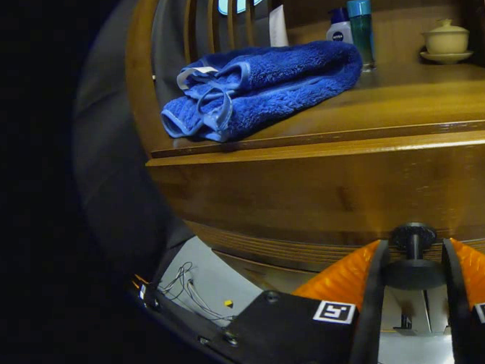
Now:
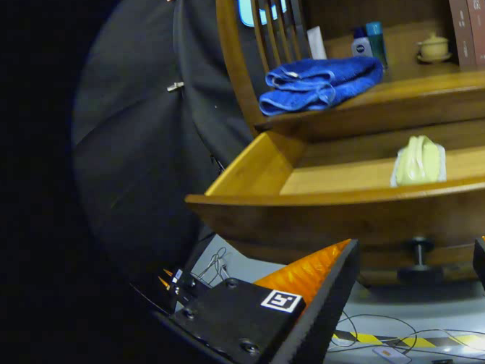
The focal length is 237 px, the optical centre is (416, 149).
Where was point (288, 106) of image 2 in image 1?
[185, 126]
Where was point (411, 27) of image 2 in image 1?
[415, 13]
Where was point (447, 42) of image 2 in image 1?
[468, 33]
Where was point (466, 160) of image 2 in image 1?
out of view
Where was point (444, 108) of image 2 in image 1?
hidden
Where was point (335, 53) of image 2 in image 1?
[305, 45]
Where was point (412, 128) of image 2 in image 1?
hidden
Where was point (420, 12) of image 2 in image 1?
out of view
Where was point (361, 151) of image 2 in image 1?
hidden
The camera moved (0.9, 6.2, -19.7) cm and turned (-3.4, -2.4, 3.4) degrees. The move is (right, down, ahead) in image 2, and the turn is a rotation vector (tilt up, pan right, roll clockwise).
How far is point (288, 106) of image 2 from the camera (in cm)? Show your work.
In image 1: (185, 126)
Lens distortion: too large to triangulate
Estimated depth ≈ 33.1 cm
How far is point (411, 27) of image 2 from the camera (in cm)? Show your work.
In image 1: (415, 13)
Lens distortion: too large to triangulate
Estimated depth ≈ 55.0 cm
